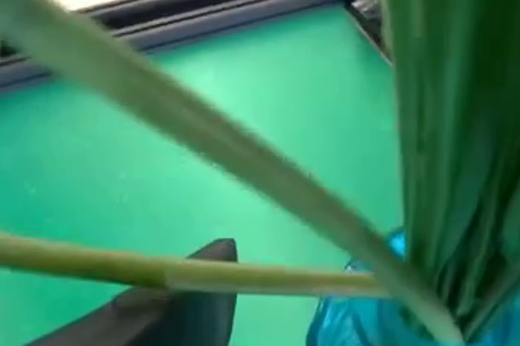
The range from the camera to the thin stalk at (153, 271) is 8.0 cm.
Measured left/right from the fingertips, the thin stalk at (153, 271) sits 4.0 cm left.
